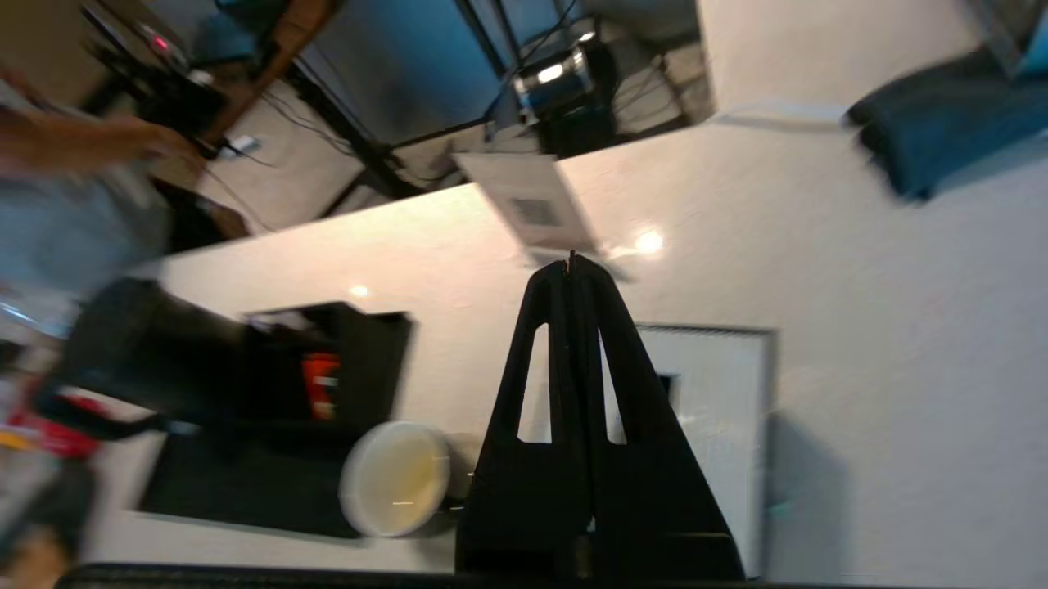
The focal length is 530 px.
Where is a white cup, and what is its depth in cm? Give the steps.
Location: (398, 463)
Opposite edges: (395, 421), (395, 536)
Apparent size = 536 - 421 = 115 px
Actual size ≈ 8.8 cm
Depth = focal length · actual size / apparent size = 530 · 8.8 / 115 = 40.6 cm
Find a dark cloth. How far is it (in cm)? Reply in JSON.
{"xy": [955, 111], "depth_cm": 41.8}
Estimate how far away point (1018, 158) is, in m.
0.42
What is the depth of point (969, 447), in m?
0.35
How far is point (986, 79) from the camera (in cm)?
43.2
